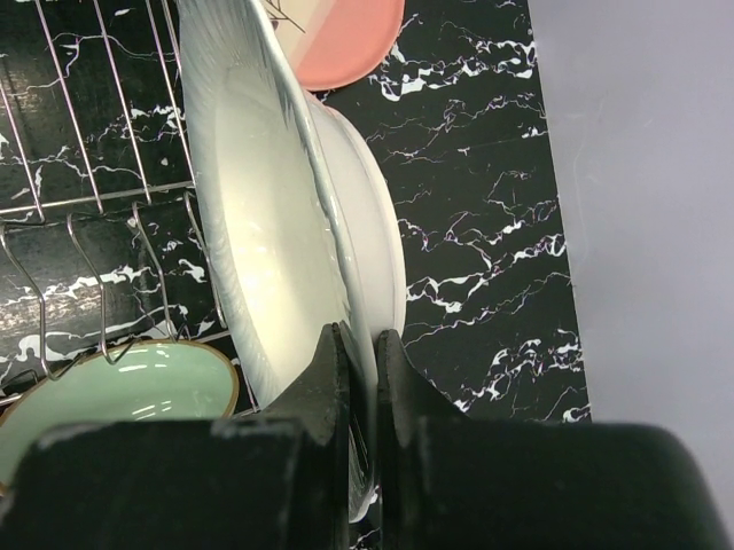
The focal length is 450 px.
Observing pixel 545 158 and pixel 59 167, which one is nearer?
pixel 59 167

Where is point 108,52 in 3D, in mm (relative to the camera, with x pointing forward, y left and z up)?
(302, 179, 155)

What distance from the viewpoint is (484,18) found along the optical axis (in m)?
0.462

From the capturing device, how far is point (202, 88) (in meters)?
0.194

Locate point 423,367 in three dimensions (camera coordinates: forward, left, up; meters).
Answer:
(0.445, -0.052, -0.086)

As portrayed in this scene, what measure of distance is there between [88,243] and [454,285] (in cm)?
32.0

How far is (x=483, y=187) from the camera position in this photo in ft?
1.549

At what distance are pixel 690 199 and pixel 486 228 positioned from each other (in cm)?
18.7

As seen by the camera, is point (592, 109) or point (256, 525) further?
point (592, 109)

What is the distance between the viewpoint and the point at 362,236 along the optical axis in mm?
131

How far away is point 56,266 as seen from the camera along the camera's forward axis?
0.962ft

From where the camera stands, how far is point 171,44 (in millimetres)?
320

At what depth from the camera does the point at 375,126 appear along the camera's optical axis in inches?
15.98

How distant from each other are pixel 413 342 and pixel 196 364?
22.1 cm

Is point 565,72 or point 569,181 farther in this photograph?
point 569,181

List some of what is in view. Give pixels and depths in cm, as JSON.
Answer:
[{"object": "white plate", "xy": [287, 218], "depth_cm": 21.4}]

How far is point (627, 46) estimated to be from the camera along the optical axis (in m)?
0.422

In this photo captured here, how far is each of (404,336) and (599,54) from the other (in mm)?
344
